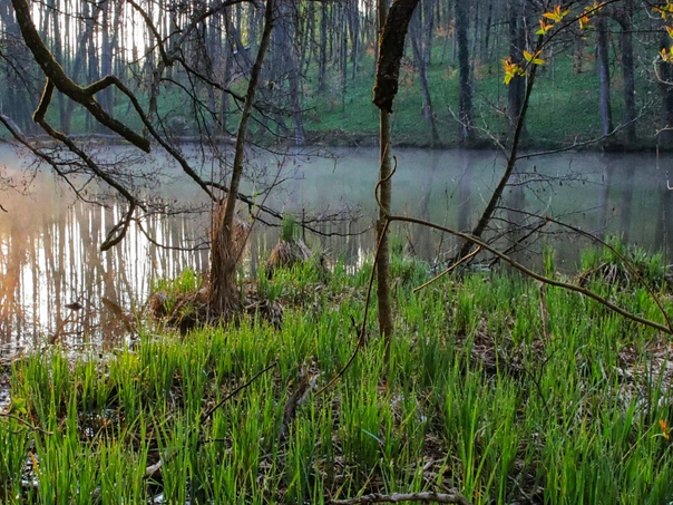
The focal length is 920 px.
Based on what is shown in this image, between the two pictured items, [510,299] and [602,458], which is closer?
[602,458]

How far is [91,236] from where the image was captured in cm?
1459

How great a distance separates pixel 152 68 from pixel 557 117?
27393mm

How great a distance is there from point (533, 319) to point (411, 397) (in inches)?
115

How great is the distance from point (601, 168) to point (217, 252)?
1901 cm

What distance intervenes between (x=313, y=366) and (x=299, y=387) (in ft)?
0.96

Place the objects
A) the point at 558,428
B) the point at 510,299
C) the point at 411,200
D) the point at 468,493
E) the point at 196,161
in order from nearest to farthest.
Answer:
the point at 468,493 → the point at 558,428 → the point at 510,299 → the point at 411,200 → the point at 196,161

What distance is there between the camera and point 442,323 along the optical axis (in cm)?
742

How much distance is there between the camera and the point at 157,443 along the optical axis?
4987mm

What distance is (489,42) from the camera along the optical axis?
39.2 metres

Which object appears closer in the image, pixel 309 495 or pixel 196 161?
pixel 309 495

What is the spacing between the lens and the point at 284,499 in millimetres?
4293

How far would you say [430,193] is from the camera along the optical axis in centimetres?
2023

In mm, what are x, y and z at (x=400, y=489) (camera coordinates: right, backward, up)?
(275, -4024, -1042)

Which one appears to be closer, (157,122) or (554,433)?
(554,433)

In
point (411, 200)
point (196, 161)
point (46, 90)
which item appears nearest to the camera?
point (46, 90)

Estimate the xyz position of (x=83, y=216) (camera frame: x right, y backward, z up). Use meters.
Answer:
(-4.78, -17.03, 0.66)

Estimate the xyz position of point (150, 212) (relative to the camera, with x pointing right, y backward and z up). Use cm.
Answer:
(-147, -716, 31)

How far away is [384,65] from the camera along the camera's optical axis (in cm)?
373

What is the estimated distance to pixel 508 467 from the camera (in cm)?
432

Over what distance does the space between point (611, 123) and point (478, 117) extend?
16.0ft

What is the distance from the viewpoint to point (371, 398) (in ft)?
16.9

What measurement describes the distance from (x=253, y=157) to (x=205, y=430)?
1602 centimetres
